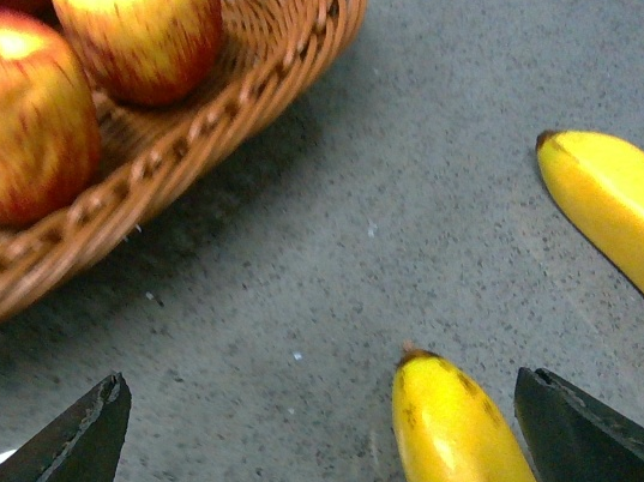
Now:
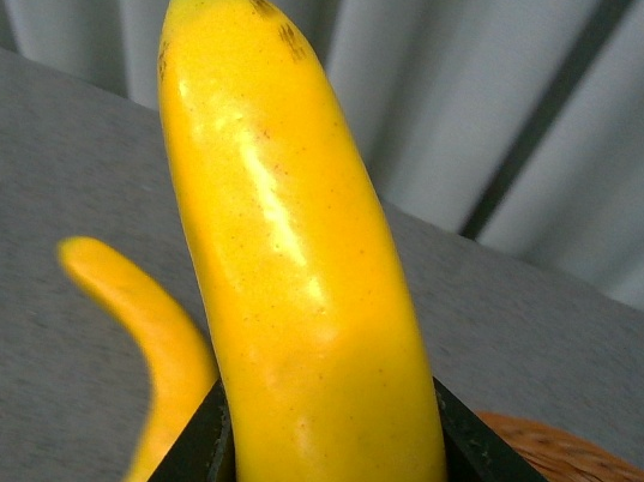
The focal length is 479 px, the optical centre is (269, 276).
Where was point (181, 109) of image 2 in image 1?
moved
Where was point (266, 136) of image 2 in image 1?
moved
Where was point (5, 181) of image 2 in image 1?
[417, 31]
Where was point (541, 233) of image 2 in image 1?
out of view
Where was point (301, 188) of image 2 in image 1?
moved
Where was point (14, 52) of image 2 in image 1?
out of view
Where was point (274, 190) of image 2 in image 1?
moved
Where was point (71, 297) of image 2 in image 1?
[543, 216]
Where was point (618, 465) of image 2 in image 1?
out of view
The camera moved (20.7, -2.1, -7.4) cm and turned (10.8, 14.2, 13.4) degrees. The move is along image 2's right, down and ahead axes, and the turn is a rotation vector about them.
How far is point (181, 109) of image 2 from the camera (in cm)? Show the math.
In image 1: it moved, so can't triangulate
Depth: about 8.4 cm
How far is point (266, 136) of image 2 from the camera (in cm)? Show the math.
In image 1: it moved, so can't triangulate
Depth: about 7.8 cm
